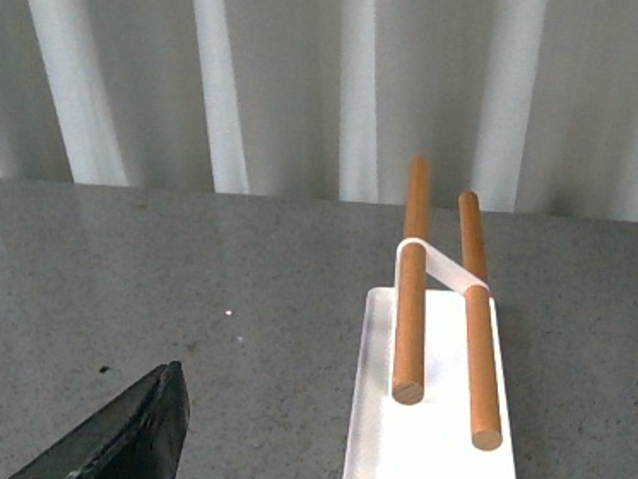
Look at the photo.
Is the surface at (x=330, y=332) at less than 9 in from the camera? no
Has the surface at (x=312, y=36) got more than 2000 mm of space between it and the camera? no
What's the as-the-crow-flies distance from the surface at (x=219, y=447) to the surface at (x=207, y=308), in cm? Best guess: 15.7 cm.
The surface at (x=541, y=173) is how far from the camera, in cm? I'd say 69.4 cm.
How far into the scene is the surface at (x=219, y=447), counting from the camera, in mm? 453 mm, roughly.
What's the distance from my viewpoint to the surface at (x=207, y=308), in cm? About 58.6 cm from the camera.
